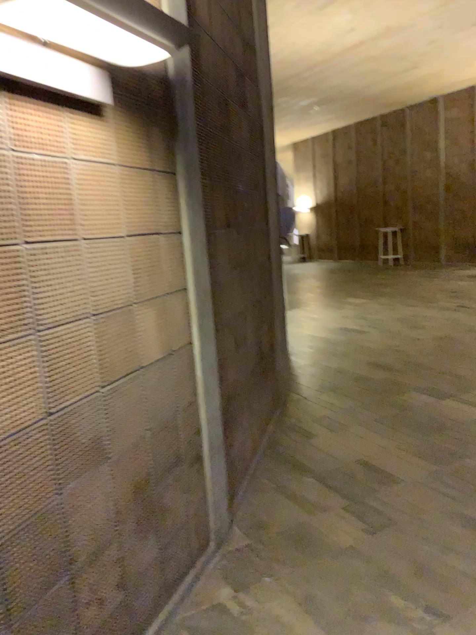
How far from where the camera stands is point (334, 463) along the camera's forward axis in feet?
11.0

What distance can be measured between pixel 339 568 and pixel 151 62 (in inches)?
86.3

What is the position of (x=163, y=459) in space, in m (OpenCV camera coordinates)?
(-0.31, 0.63, 2.23)

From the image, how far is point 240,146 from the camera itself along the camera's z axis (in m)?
3.51

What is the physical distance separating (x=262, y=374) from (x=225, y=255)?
53.7 inches

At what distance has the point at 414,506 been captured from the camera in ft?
9.27

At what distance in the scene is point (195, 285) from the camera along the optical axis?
99.6 inches

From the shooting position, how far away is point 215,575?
2367 millimetres

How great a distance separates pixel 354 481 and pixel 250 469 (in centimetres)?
65

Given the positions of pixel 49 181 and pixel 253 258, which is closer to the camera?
pixel 49 181

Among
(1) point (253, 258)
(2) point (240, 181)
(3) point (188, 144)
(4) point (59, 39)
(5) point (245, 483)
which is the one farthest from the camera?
(1) point (253, 258)

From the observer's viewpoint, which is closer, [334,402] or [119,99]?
[119,99]

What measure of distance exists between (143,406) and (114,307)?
1.44ft

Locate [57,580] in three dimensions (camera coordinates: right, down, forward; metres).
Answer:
(-0.54, 0.81, 1.59)

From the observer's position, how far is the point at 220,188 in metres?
3.08

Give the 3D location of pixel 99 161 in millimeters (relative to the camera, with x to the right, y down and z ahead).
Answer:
(-472, -511, 1805)

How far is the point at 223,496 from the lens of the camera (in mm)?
2816

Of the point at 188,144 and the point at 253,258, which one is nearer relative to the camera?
the point at 188,144

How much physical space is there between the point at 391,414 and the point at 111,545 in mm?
2785

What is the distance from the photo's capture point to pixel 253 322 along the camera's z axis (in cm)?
379

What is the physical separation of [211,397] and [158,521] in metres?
0.67

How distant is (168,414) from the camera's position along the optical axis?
2.27 metres

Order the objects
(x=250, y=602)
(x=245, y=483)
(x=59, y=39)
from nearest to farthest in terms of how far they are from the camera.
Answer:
(x=59, y=39)
(x=250, y=602)
(x=245, y=483)
